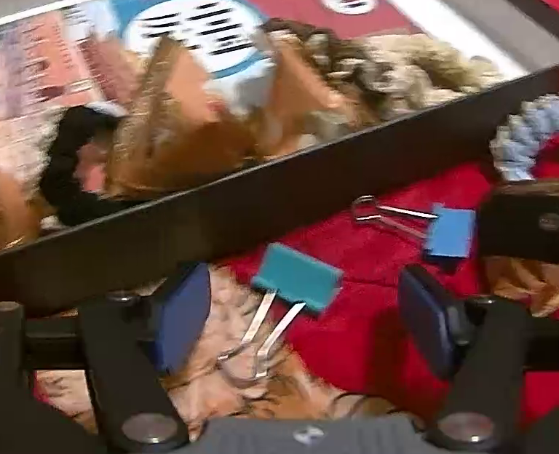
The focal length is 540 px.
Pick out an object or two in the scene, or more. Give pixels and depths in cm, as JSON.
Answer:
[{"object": "black scrunchie", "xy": [66, 176], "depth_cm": 17.3}, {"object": "blue binder clip", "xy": [448, 232], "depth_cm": 19.0}, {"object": "teal binder clip", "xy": [298, 275], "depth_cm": 18.2}, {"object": "light blue scrunchie", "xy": [549, 132], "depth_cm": 21.6}, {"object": "shallow black box", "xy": [243, 212], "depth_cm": 18.0}]

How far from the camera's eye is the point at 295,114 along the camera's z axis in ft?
0.63

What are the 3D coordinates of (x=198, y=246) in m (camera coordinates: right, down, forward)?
(-0.027, 0.007, 0.183)

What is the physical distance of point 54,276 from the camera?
0.16 meters

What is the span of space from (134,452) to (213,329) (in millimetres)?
117

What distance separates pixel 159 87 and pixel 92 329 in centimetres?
10.4

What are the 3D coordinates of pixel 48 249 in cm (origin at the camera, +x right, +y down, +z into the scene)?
(-6.8, 0.8, 15.1)

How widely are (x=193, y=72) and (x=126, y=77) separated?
3.47 inches

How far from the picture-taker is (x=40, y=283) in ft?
0.53

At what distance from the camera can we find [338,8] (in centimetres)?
29.4

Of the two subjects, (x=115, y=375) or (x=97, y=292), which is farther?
(x=97, y=292)

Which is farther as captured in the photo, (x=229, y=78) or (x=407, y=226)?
(x=229, y=78)

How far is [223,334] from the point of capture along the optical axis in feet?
0.58

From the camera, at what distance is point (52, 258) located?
15.5 cm

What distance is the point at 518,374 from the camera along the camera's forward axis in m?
0.08

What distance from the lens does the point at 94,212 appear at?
0.578 feet

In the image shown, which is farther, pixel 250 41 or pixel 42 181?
pixel 250 41

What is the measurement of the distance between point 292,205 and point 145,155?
0.177 ft
